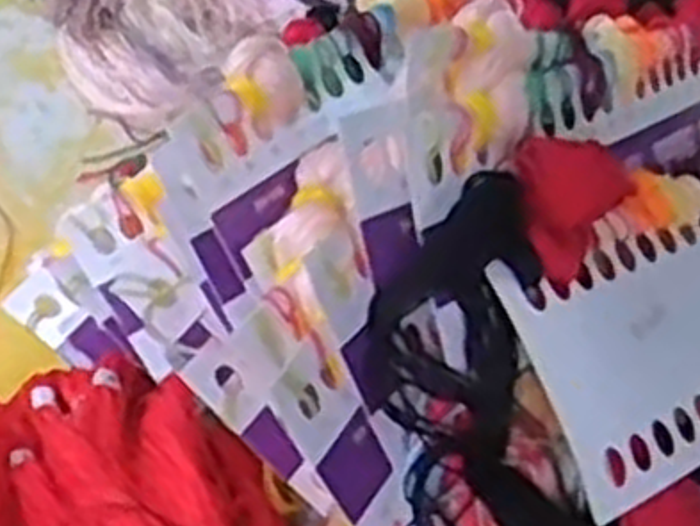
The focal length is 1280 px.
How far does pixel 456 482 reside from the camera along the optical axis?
40.0cm

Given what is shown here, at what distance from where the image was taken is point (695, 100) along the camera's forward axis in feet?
1.717

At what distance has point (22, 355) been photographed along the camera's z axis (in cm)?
56.3

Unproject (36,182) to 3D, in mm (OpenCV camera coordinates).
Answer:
(-164, -42, 665)

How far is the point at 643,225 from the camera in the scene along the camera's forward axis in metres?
0.445

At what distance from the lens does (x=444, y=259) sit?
382mm

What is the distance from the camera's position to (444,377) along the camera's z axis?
0.379 metres

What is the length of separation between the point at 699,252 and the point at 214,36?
1.128ft

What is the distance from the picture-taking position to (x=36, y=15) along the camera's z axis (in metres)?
0.760

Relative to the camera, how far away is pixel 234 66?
433 millimetres

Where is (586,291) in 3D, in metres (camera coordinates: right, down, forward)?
(0.075, 0.009, 0.410)

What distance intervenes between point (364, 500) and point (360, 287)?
6.4 centimetres

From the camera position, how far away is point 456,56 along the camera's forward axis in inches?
16.02

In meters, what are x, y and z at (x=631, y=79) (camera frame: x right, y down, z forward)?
(0.103, -0.067, 0.476)

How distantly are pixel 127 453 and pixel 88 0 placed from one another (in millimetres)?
342

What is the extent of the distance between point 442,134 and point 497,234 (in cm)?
3.5
